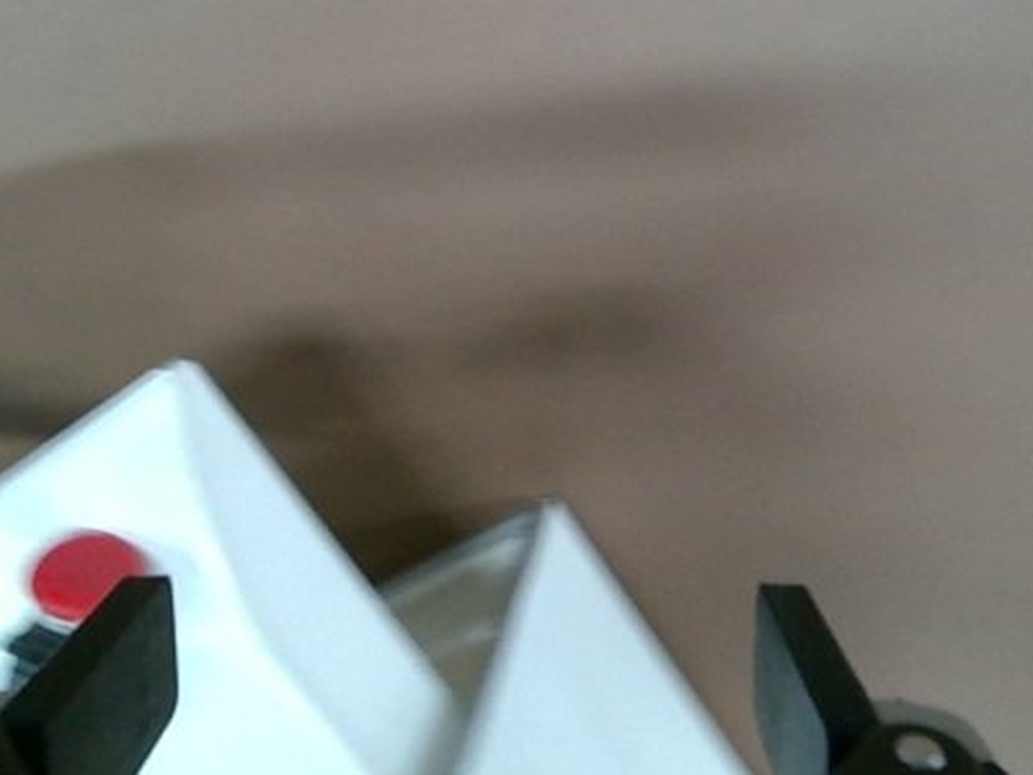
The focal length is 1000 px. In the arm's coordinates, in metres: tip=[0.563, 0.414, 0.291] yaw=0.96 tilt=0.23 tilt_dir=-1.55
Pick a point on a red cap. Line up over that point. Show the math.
Red cap: pixel (89, 572)
Going straight down, the gripper lands at: (633, 217)
Offset right in the image: about -0.175 m
Offset up in the image: about -0.097 m
Image right, in the arm's axes = (cos(yaw), sin(yaw)) = (cos(0.96), sin(0.96)) = (0.574, 0.819)
Image up, in the arm's axes = (-sin(yaw), cos(yaw)) = (-0.819, 0.574)
Move = offset right * image right + offset up * image up = -0.175 * (0.574, 0.819) + (-0.097) * (-0.819, 0.574) = (-0.021, -0.199) m
Goal = tip + move = (0.563, 0.414) + (-0.021, -0.199) = (0.542, 0.215) m
Distance to move = sqrt((-0.021)^2 + (-0.199)^2) = 0.200 m
Lined up before moving (within 0.02 m)? 0.200 >= 0.02, so no
